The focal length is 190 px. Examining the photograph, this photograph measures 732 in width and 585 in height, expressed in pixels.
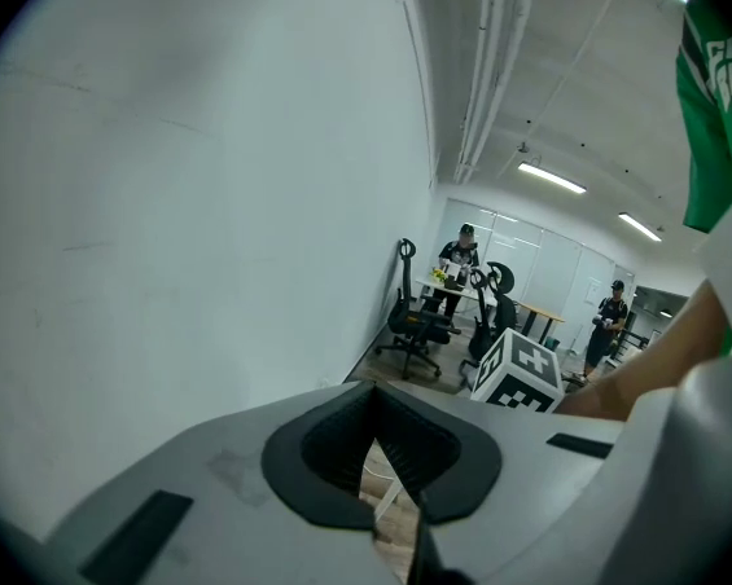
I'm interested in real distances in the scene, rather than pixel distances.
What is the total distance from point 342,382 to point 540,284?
13.510ft

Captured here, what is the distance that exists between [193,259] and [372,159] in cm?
69.9

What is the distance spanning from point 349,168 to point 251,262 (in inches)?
16.58

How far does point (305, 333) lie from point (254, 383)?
0.755ft

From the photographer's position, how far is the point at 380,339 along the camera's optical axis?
2.120m

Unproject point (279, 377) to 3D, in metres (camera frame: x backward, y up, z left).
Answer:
(-0.547, -0.259, 0.264)

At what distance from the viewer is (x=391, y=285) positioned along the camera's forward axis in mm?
1975

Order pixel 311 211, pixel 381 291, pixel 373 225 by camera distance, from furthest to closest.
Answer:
1. pixel 381 291
2. pixel 373 225
3. pixel 311 211

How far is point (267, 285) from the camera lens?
403mm

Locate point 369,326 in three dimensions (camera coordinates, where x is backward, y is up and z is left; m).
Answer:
(-1.591, -0.282, -0.031)

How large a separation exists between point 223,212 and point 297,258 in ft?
0.754

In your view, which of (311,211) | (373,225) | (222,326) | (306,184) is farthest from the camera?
(373,225)

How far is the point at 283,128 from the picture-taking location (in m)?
0.282

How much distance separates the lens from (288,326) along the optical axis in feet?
1.725

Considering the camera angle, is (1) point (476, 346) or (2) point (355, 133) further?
(1) point (476, 346)

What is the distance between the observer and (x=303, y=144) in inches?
13.65

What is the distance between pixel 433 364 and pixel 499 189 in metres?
3.518

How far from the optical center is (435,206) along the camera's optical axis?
3526 millimetres

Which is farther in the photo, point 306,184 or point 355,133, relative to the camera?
point 355,133

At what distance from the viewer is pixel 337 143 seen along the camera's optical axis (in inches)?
17.49

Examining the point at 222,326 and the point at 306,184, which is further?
the point at 306,184

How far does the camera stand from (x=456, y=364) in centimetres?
195.8

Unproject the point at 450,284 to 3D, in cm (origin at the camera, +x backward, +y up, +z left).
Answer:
(-203.0, 8.9, -91.3)
